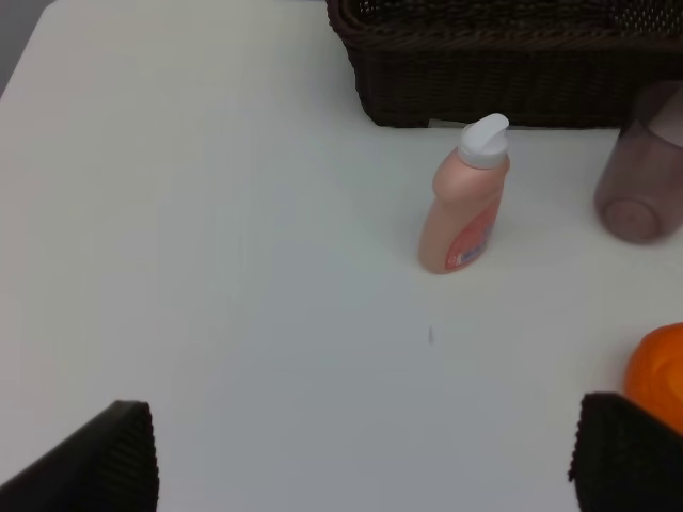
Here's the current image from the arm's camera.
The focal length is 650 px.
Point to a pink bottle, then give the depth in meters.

466,196, 0.406m

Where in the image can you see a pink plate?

I can't see the pink plate here.

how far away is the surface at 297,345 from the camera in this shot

0.426m

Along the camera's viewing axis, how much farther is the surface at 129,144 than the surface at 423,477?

0.174m

